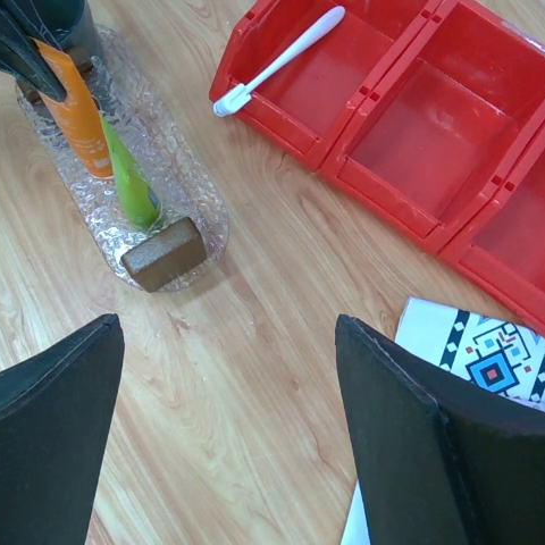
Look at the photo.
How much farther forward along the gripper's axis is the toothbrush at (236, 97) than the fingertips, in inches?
11.4 inches.
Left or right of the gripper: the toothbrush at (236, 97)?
Right.
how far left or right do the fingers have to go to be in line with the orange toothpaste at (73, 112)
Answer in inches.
Left 3.5 inches.
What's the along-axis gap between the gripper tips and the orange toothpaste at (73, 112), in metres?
0.178 metres.
